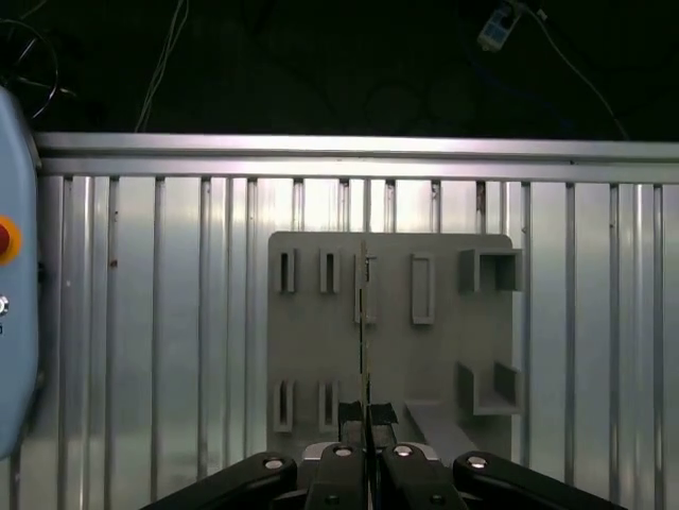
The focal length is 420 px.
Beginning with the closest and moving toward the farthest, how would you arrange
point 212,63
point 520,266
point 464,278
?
point 520,266
point 464,278
point 212,63

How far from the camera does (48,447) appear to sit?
35.4cm

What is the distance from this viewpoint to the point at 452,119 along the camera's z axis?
1196 millimetres

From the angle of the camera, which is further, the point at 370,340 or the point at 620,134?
the point at 620,134

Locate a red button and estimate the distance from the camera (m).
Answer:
[5,239], 0.310 m

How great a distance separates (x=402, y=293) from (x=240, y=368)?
153mm

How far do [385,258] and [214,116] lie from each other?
1009mm

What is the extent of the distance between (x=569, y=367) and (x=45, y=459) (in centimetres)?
45.9

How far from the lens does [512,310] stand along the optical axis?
36.4 centimetres

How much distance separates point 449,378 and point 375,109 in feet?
3.252

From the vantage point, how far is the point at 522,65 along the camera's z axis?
1206 millimetres

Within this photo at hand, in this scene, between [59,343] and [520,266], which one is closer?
[520,266]

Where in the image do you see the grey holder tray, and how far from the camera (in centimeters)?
(319,352), 35.3 centimeters

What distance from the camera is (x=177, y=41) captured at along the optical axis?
1.199 metres

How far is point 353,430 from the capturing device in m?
0.134

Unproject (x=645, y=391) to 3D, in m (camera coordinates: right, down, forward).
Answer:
(0.269, 0.115, 0.364)

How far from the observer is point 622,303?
1.201ft

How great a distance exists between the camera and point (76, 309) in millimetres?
357

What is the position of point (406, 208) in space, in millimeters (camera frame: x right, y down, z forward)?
(59, -45, 365)
